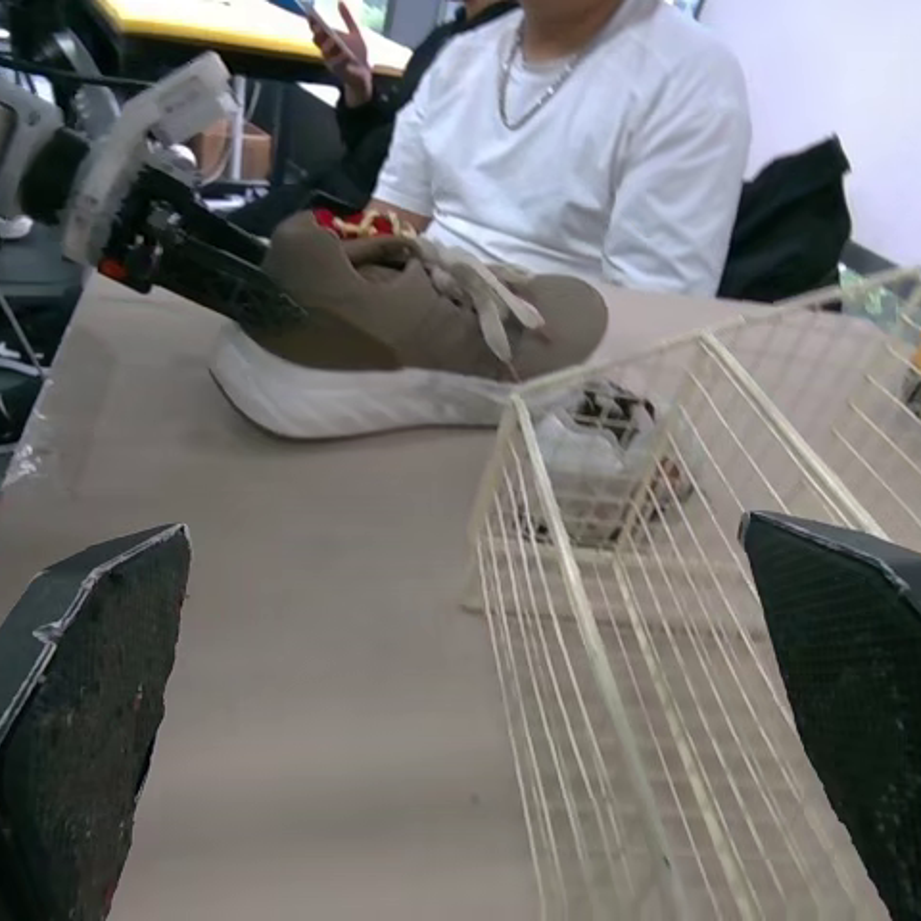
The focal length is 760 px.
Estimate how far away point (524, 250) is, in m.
0.87
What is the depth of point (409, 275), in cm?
39.4
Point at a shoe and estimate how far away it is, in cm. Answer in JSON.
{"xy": [415, 336], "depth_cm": 40.4}
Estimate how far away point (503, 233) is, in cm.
88.4
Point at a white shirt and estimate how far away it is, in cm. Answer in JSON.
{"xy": [616, 190], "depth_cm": 82.3}
